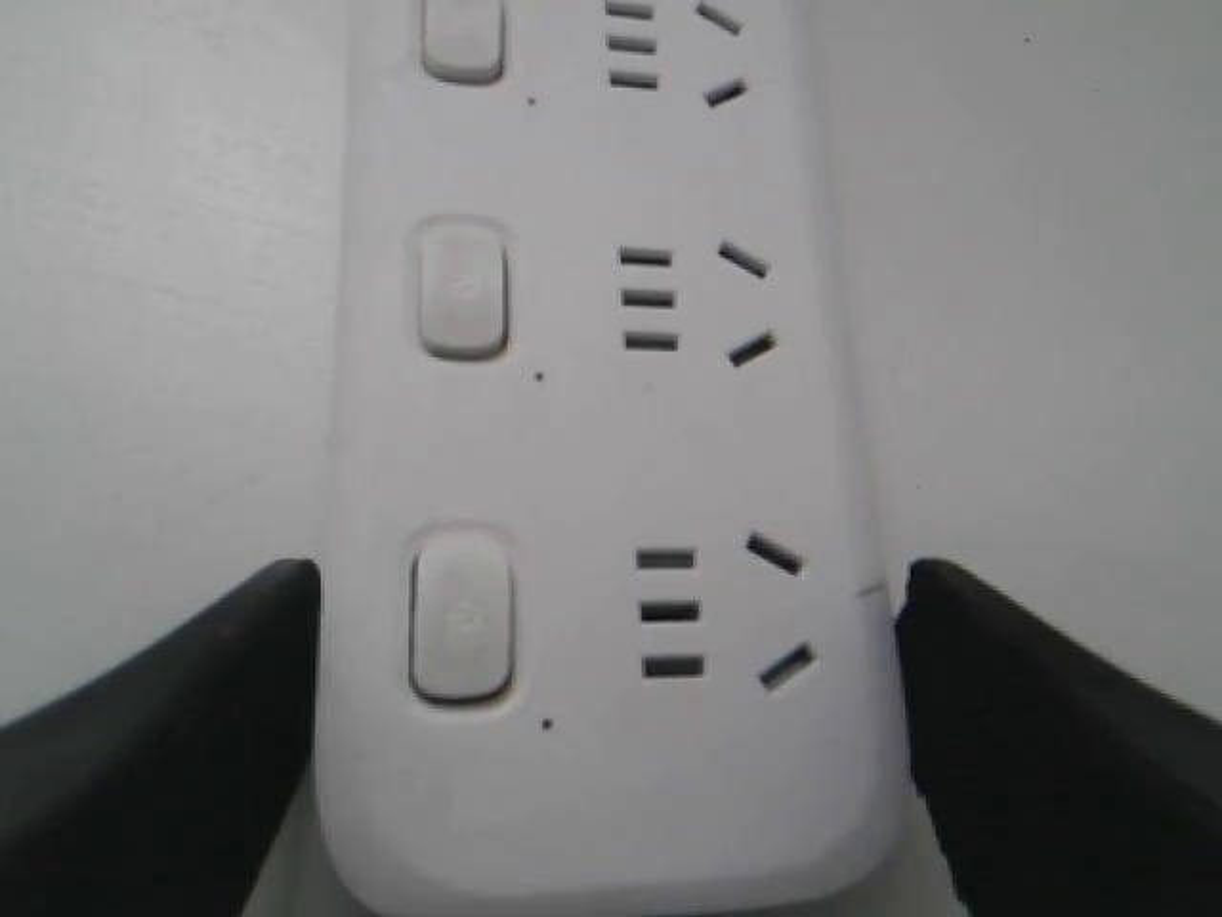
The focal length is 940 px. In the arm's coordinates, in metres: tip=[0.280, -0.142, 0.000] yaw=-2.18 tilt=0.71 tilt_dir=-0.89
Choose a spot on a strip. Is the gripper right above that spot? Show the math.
Strip: at (592, 440)
Spot straight below the gripper: (620, 666)
Offset right in the picture: about -0.006 m
Offset up in the picture: about 0.026 m
Picture right, in the arm's axes = (cos(yaw), sin(yaw)) = (cos(-2.18), sin(-2.18)) = (-0.572, -0.820)
Picture up, in the arm's axes = (-sin(yaw), cos(yaw)) = (0.820, -0.572)
Move = offset right * picture right + offset up * picture up = -0.006 * (-0.572, -0.820) + 0.026 * (0.820, -0.572) = (0.025, -0.010) m
Goal = tip + move = (0.280, -0.142) + (0.025, -0.010) = (0.305, -0.152) m
Distance to move = sqrt(0.025^2 + (-0.010)^2) = 0.027 m
Lined up (within 0.02 m)? 0.027 >= 0.02, so no
